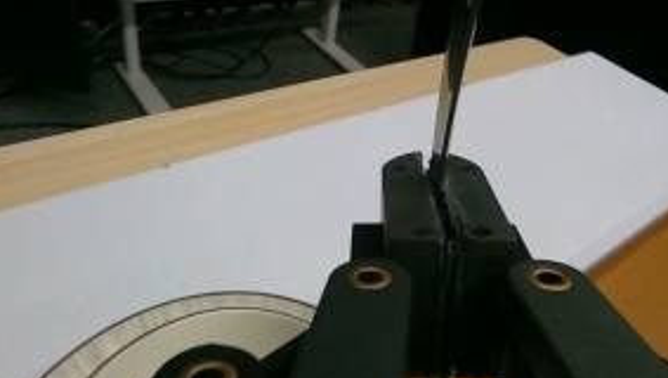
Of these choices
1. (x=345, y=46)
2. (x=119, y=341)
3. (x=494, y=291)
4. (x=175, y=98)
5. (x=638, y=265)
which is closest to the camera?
(x=494, y=291)

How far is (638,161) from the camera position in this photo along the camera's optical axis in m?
0.484

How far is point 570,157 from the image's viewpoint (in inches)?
18.73

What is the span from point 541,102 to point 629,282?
0.252 m

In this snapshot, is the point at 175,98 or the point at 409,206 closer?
the point at 409,206

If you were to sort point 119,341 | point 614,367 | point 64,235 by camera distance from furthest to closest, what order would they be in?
1. point 64,235
2. point 119,341
3. point 614,367

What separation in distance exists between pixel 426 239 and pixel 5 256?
31.8cm

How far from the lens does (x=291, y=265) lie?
1.116 ft

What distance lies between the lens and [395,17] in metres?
2.389

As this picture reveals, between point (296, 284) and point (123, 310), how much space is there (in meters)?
0.098

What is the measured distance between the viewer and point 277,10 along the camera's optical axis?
2213mm

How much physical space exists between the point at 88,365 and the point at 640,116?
0.583m

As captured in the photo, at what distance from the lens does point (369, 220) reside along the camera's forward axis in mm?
379

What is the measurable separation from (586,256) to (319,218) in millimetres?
205

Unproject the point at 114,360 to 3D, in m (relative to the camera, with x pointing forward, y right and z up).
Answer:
(0.198, -0.079, -0.062)

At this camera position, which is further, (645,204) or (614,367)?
(645,204)

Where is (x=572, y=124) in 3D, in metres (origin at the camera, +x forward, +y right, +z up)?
(0.521, 0.254, 0.069)

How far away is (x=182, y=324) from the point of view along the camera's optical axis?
213 millimetres

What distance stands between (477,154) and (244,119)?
0.218m

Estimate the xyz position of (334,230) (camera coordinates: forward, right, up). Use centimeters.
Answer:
(36.6, 0.1, -2.9)

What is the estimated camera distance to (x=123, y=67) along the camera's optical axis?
1694mm

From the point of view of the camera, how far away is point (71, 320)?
11.61 inches
